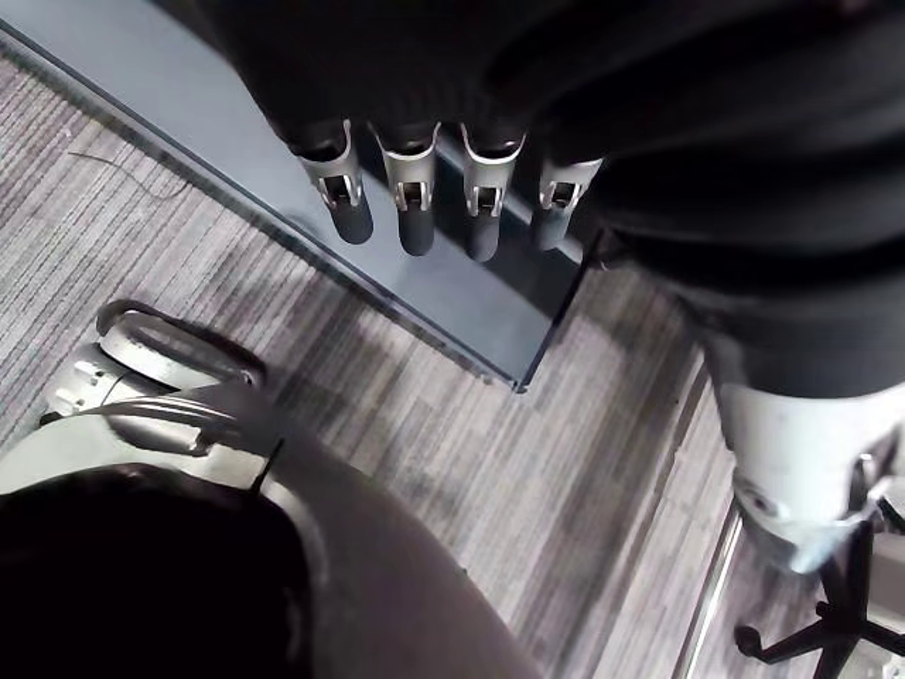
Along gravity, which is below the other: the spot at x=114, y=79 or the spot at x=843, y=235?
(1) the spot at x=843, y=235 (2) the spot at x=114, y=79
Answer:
2
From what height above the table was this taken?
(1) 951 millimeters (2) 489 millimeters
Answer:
2
